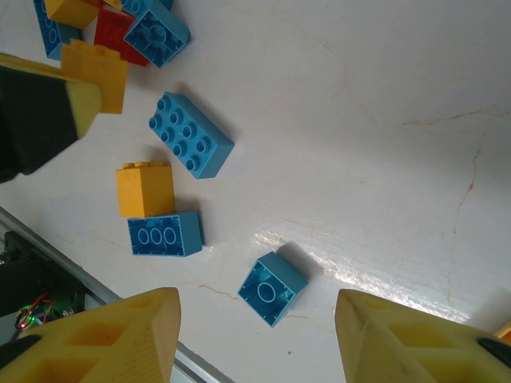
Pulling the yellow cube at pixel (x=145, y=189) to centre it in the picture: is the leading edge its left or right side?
Right
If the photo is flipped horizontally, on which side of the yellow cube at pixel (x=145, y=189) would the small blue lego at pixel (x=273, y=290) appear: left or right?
Left
